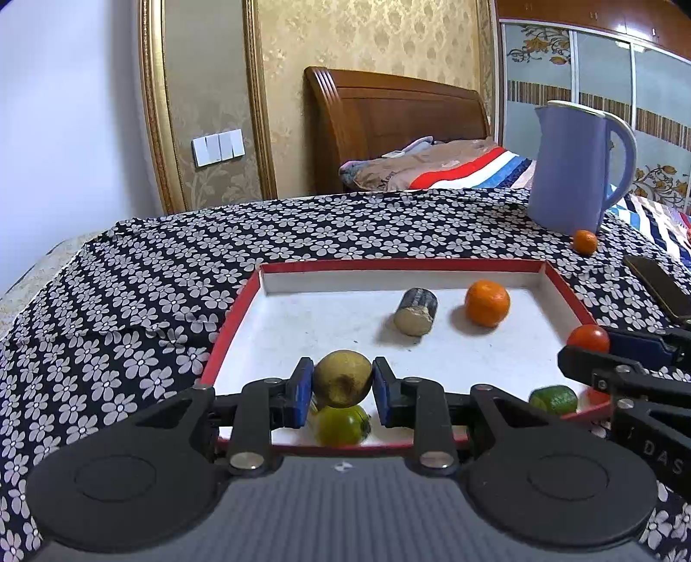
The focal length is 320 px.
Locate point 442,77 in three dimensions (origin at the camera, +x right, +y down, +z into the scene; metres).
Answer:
(0.681, -1.424, 1.778)

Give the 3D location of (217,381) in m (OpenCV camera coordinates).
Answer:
(-0.092, 0.069, 0.220)

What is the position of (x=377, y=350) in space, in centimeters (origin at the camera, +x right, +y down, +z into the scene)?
(2.9, 5.3, 26.7)

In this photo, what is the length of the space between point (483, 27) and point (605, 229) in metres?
2.72

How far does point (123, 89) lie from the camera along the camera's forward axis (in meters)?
0.66

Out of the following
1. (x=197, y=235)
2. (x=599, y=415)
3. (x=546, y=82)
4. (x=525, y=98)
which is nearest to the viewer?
(x=599, y=415)

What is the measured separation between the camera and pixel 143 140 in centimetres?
75.7

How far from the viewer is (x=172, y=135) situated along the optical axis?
0.77 meters

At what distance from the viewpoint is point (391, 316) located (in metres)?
0.30

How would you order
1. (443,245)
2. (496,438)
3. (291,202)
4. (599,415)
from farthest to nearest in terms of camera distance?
1. (291,202)
2. (443,245)
3. (599,415)
4. (496,438)

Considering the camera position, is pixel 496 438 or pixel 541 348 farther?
pixel 541 348

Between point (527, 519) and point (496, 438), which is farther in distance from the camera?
point (496, 438)

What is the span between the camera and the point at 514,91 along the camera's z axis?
2.68 m

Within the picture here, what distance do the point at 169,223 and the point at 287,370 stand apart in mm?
469

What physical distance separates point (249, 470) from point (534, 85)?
387.8 cm

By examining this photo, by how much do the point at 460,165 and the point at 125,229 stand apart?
50.91 inches

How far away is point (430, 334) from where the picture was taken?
278 mm

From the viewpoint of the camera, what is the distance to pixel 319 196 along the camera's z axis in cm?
62.6

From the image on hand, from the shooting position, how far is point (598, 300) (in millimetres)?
300

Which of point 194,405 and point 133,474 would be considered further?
point 194,405

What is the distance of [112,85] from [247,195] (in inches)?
24.10

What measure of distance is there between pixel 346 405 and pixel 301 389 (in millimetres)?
30

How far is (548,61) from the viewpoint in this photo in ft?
7.34
